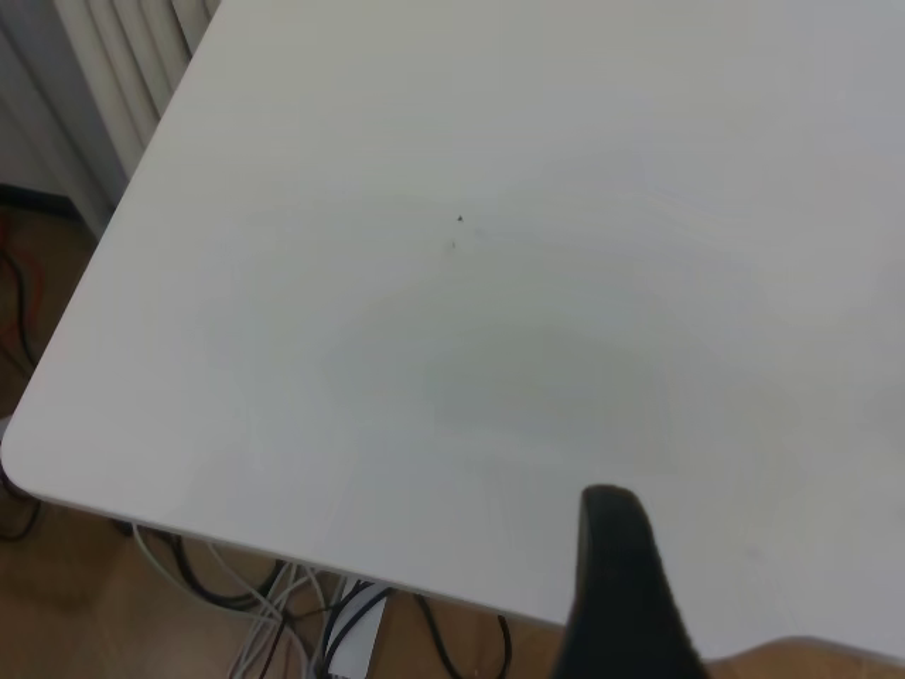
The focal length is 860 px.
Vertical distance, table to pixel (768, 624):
0 centimeters
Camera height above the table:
47 centimeters
